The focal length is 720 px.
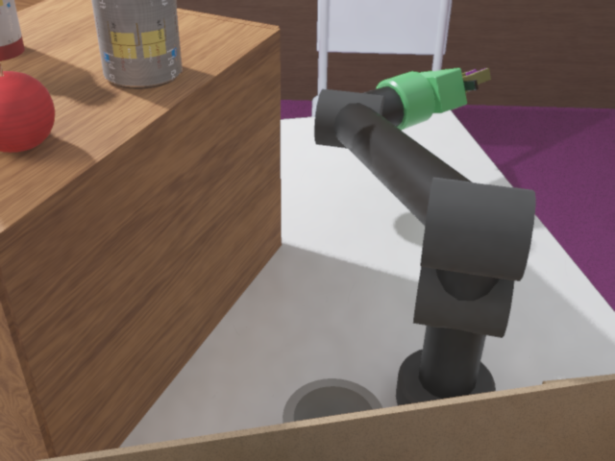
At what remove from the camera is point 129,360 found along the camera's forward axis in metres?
0.680

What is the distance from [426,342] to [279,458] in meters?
0.224

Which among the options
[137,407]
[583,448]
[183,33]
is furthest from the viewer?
[183,33]

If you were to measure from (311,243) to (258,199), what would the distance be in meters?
0.144

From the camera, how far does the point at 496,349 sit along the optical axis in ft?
2.690

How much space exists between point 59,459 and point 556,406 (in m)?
0.369

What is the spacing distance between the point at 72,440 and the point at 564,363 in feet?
1.708

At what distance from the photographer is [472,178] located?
1.121 m

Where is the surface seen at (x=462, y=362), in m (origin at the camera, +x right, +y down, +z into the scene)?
(0.146, 0.125, 0.683)

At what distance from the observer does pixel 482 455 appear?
0.581 m

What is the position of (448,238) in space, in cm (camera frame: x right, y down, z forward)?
(11.0, 0.6, 56.6)

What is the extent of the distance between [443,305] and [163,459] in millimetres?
273

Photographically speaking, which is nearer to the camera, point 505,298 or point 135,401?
point 505,298

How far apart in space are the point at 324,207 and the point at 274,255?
134 mm

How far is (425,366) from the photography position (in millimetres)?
711

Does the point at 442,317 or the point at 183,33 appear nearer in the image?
the point at 442,317

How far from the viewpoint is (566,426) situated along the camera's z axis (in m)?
0.581

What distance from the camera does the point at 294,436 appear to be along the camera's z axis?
0.520 metres

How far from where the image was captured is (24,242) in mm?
506

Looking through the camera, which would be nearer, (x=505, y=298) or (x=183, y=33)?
(x=505, y=298)

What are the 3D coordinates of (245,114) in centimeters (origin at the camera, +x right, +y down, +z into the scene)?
(-6.6, -12.4, 77.4)

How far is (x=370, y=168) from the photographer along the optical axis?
2.584ft

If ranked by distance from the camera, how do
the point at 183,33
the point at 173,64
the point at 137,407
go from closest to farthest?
1. the point at 173,64
2. the point at 137,407
3. the point at 183,33
